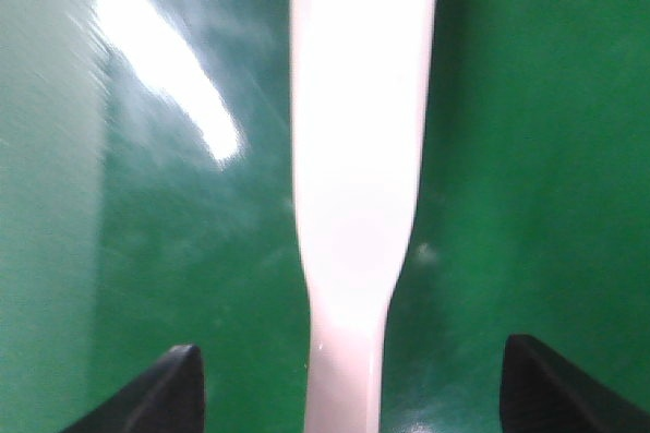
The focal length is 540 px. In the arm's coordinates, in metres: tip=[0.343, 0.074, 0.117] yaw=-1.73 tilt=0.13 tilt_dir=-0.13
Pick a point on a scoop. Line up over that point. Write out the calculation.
Scoop: pixel (360, 53)
Going straight down, the gripper lands at: (348, 302)
Error right in the image ~ 0.001 m
Error up in the image ~ 0.074 m
Image right, in the arm's axes = (cos(yaw), sin(yaw)) = (cos(-1.73), sin(-1.73)) = (-0.159, -0.987)
Image up, in the arm's axes = (-sin(yaw), cos(yaw)) = (0.987, -0.159)
Move = error right * image right + error up * image up = 0.001 * (-0.159, -0.987) + 0.074 * (0.987, -0.159) = (0.073, -0.013) m
Target = tip + move = (0.343, 0.074) + (0.073, -0.013) = (0.416, 0.061) m
Distance to move = sqrt(0.073**2 + (-0.013)**2) = 0.074 m
Lined up to begin with (within 0.02 m)? 0.074 >= 0.02, so no
